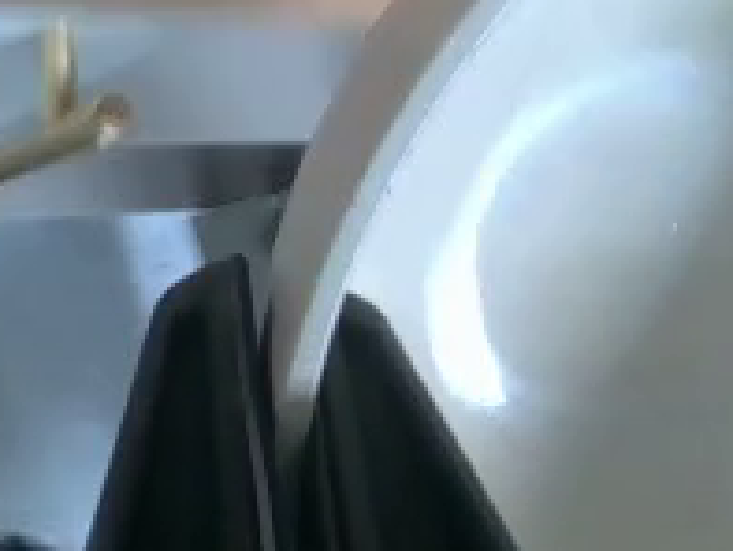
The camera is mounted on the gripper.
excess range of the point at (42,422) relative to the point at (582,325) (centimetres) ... 83
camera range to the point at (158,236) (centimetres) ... 111
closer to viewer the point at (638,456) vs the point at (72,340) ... point at (638,456)
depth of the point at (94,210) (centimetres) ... 96
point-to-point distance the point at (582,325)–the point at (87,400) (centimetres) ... 91
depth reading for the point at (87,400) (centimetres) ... 106
